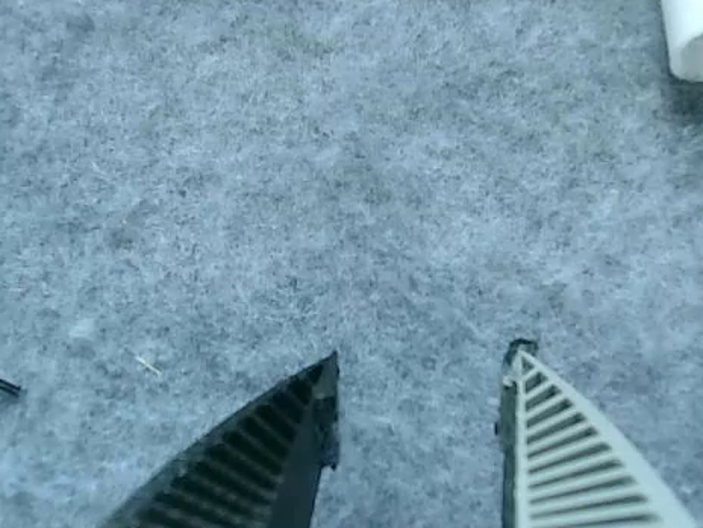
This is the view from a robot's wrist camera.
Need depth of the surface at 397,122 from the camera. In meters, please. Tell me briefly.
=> The surface at 397,122 has a depth from the camera of 0.147m.
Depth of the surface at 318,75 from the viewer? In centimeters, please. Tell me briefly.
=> Relative to the camera, the surface at 318,75 sits at a depth of 15.2cm.
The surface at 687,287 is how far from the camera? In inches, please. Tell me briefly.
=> The range from the camera to the surface at 687,287 is 5.2in.
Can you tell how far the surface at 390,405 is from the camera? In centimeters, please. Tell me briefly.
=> Seen from the camera, the surface at 390,405 lies at a depth of 13.2cm.
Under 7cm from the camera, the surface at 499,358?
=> no
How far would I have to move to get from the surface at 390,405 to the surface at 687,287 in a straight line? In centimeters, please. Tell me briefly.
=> The segment joining the surface at 390,405 and the surface at 687,287 has a length of 6.2cm.
